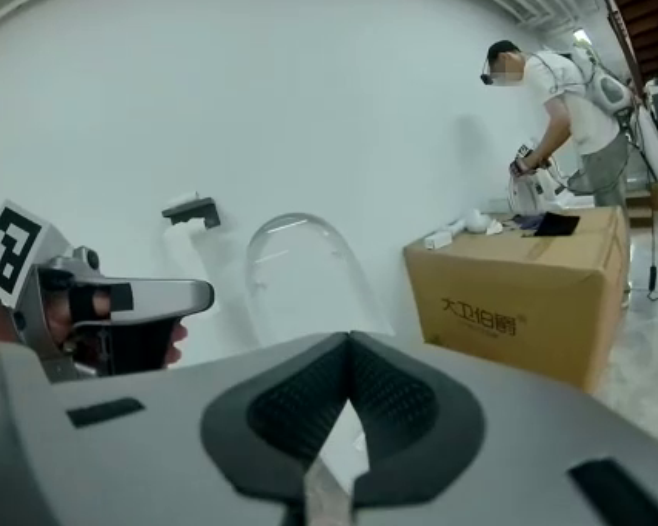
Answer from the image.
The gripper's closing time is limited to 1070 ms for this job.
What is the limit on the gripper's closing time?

The gripper's closing time is limited to 1070 ms.

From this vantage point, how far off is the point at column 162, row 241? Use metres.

0.750 m

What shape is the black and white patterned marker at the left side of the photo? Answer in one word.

Square

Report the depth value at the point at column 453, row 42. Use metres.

1.063 m

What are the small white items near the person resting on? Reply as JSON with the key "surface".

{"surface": "cardboard box"}

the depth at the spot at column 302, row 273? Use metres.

0.719 m

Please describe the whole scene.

A gripper with black textured fingers fills the lower part of the view, and another handheld device with a black and white marker is at the left. A clear, rounded object and a dark-headed item with a pale handle are against a pale background. At the right, a person in a white T-shirt and dark cap stands by a large cardboard box with a few items on top.

